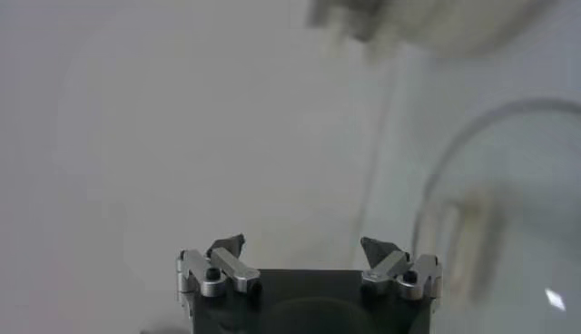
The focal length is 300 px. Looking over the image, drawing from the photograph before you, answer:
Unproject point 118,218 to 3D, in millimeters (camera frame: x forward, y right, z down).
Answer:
(668, -391, 112)

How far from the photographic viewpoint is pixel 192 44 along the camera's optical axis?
64.0 centimetres

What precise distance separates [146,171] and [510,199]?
653mm

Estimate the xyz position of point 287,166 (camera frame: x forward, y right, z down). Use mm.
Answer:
(671, -10, -4)

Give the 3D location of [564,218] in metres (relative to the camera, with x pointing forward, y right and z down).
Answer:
(0.236, 0.217, 0.040)

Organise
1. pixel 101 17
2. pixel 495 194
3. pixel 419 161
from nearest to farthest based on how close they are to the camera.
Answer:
pixel 495 194, pixel 419 161, pixel 101 17

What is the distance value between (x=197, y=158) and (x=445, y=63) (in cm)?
50.7

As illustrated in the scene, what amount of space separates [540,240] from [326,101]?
1.572ft

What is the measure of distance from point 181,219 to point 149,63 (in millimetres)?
348

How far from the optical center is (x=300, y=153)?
2.196 ft

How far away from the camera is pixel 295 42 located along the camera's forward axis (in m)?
0.648

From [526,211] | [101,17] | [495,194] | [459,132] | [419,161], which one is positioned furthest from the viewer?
[101,17]

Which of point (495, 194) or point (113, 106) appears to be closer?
point (495, 194)

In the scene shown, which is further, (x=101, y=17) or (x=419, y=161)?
(x=101, y=17)

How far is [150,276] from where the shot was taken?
0.683m

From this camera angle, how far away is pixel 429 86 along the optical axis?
460 mm

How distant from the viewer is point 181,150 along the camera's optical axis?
660 millimetres

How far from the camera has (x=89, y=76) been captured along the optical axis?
0.637 m

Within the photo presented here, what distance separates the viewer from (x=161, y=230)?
674 millimetres

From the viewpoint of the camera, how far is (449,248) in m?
0.361

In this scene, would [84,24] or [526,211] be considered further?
[84,24]

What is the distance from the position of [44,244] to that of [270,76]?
632mm

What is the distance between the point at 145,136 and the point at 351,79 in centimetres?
47.0
